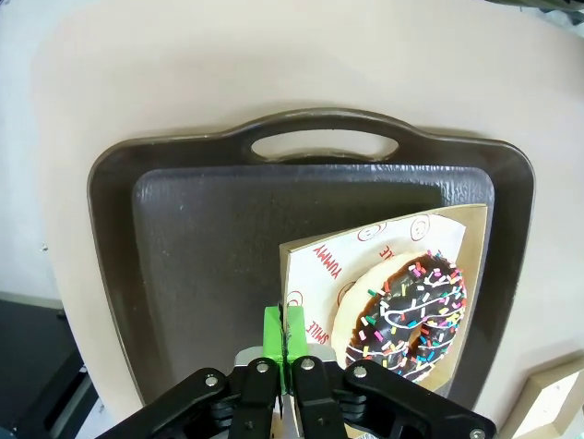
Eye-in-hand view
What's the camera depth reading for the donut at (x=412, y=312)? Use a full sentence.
The depth of the donut at (x=412, y=312) is 162mm.
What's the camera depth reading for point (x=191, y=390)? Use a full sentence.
The depth of point (x=191, y=390) is 87mm.
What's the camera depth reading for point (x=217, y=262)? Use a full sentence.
The depth of point (x=217, y=262) is 214mm.
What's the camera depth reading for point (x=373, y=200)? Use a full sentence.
The depth of point (x=373, y=200) is 207mm.
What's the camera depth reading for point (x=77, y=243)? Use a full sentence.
The depth of point (x=77, y=243) is 213mm.
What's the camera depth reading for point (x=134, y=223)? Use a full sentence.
The depth of point (x=134, y=223) is 205mm.
